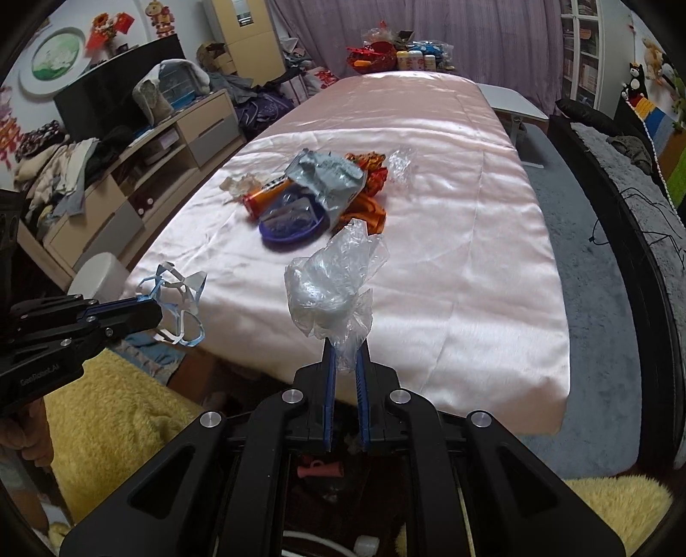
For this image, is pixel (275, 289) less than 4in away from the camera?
no
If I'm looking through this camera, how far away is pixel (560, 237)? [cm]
65.7
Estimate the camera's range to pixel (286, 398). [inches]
3.0
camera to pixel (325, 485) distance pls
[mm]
400
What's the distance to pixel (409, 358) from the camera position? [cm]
17.3
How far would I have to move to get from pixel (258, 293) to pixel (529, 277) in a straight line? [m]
0.245
